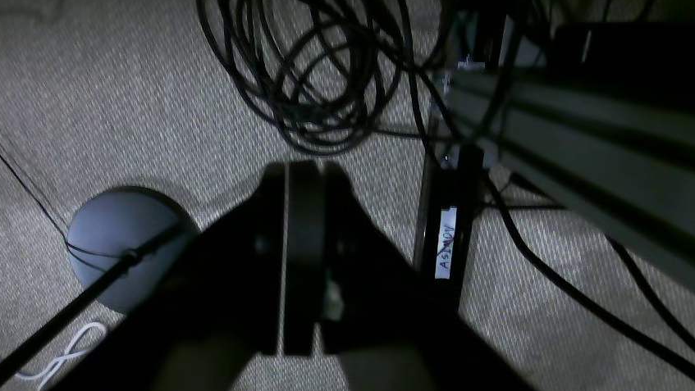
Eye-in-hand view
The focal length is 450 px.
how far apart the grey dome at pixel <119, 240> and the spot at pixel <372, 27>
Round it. Around 0.58 m
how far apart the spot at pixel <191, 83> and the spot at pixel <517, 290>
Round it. Around 0.68 m
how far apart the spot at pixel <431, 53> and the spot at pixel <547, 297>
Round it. Around 0.48 m
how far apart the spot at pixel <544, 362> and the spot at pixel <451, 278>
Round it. Around 0.28 m
